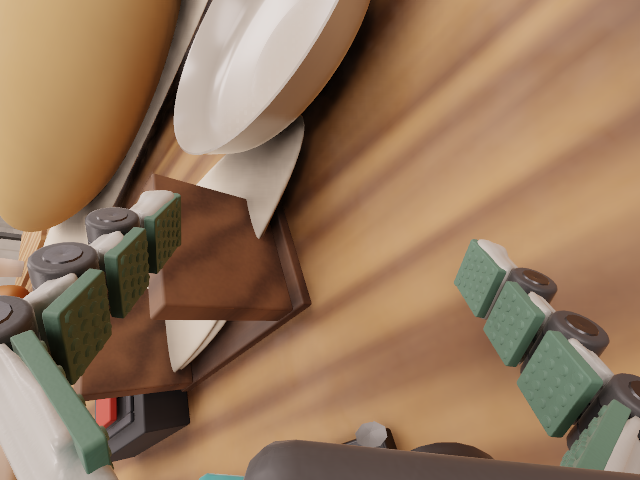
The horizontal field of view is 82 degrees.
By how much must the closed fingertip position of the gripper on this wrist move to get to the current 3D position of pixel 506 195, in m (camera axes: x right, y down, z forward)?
(0.090, -0.022, 0.032)

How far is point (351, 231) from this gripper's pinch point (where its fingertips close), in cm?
10.4

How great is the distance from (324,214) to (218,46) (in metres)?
0.239

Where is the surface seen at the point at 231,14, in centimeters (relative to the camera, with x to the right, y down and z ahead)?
(-9.1, -23.2, 37.6)

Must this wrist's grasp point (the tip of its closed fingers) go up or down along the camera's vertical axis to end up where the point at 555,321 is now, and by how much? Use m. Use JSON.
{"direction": "down", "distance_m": 0.023}

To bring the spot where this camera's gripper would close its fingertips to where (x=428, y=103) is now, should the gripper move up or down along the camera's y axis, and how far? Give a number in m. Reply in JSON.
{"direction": "up", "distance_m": 0.084}

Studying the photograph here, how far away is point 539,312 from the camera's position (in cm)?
10.9

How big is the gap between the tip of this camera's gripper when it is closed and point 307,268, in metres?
0.130

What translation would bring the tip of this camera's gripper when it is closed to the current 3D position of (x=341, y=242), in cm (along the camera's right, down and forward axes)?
(1.3, 0.1, 10.7)

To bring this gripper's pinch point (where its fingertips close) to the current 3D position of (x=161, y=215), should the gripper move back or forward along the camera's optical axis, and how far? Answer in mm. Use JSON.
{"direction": "back", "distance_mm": 26}

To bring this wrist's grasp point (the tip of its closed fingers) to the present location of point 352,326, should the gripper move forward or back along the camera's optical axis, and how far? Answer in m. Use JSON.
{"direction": "forward", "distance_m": 0.088}

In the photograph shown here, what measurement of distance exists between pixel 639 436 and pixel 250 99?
0.342 metres

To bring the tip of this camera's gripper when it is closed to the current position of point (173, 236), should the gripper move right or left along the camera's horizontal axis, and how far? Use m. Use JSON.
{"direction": "left", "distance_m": 0.058}

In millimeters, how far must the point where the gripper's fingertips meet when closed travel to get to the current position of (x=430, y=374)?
102

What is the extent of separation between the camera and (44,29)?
42.8cm

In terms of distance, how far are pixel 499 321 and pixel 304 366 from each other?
169 mm

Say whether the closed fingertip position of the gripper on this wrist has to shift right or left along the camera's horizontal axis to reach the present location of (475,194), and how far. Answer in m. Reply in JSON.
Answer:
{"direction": "right", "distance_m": 0.080}

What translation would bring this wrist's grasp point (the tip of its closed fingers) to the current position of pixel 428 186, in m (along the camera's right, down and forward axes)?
(0.061, -0.032, 0.064)

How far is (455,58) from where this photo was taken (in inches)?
8.45

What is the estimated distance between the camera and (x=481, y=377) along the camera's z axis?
176 mm
